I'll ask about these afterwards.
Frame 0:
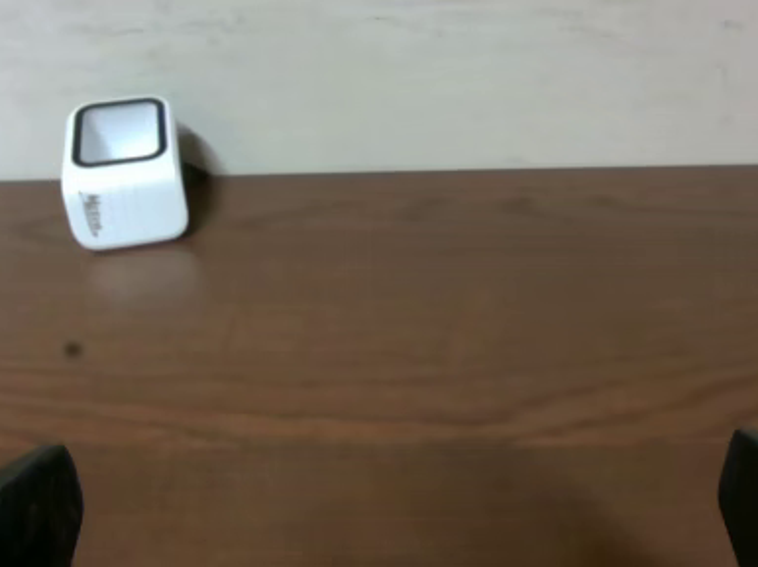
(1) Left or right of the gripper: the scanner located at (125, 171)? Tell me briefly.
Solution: From what I can see, left.
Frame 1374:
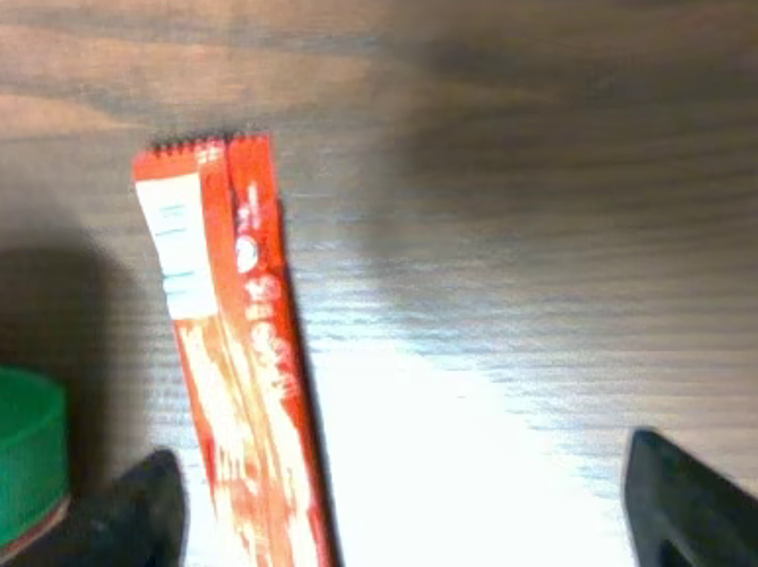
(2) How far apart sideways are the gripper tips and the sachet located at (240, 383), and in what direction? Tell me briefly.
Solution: Estimate: 37 mm left.
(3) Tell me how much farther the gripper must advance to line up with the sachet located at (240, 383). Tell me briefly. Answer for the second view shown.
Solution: 58 mm.
